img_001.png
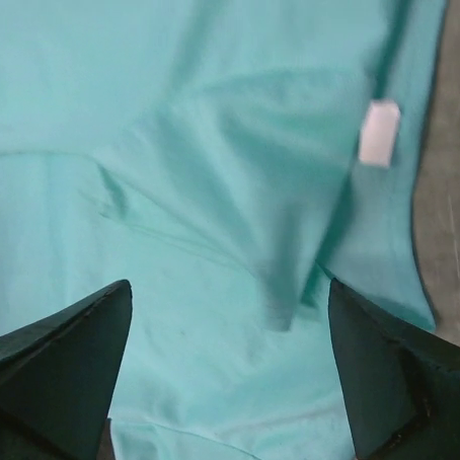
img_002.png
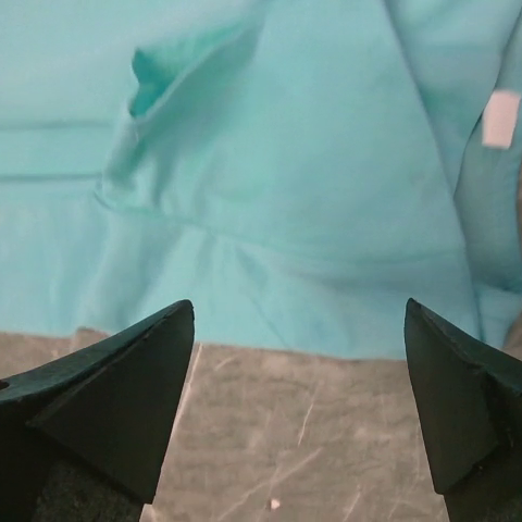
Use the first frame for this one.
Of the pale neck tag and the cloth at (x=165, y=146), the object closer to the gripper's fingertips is the pale neck tag.
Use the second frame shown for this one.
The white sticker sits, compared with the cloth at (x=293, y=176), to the right in the photo.
